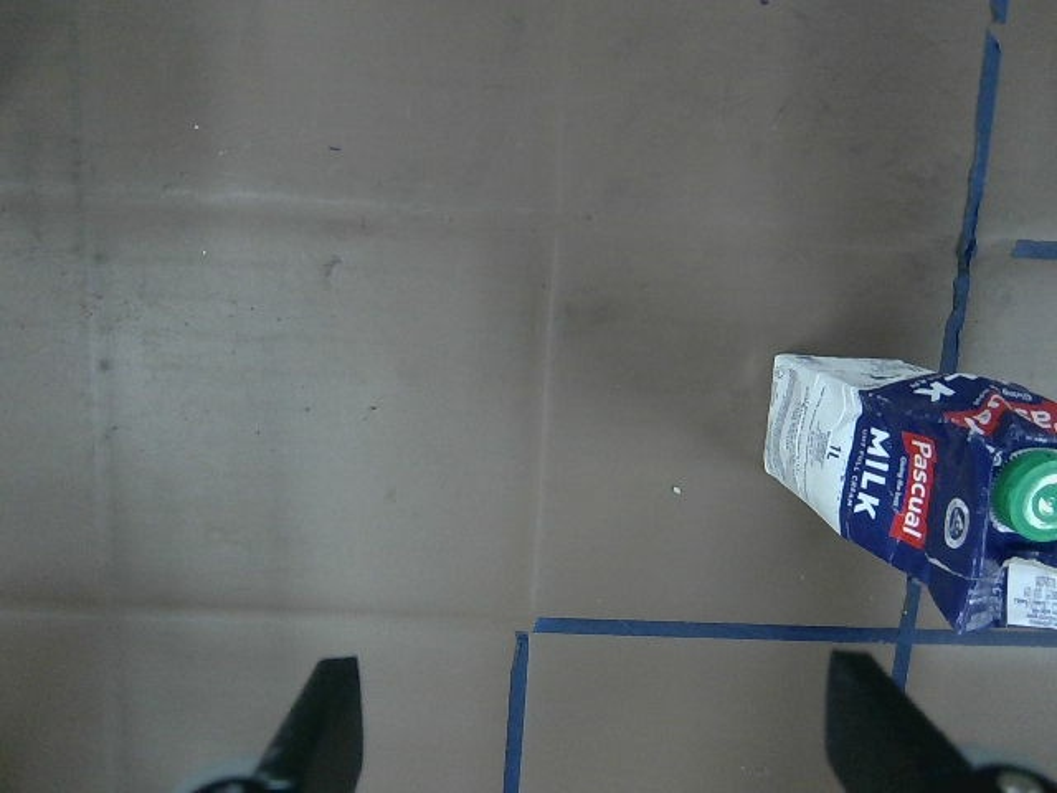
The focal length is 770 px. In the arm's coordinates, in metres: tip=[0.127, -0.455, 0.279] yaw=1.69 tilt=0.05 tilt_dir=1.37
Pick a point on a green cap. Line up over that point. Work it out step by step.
Green cap: pixel (1026, 486)
Where the gripper would land: (535, 442)
Error right in the image ~ 0.158 m
Error up in the image ~ 0.012 m, ignoring height (the point only appears below the landing spot because of the viewpoint)
Image right, in the arm's axes = (cos(yaw), sin(yaw)) = (cos(1.69), sin(1.69)) = (-0.119, 0.993)
Image up, in the arm's axes = (-sin(yaw), cos(yaw)) = (-0.993, -0.119)
Move = error right * image right + error up * image up = 0.158 * (-0.119, 0.993) + 0.012 * (-0.993, -0.119) = (-0.031, 0.155) m
New position = tip + move = (0.127, -0.455) + (-0.031, 0.155) = (0.096, -0.300) m
Length of the move = sqrt((-0.031)**2 + 0.155**2) = 0.158 m
Lined up before moving (within 0.02 m)? 0.158 >= 0.02, so no
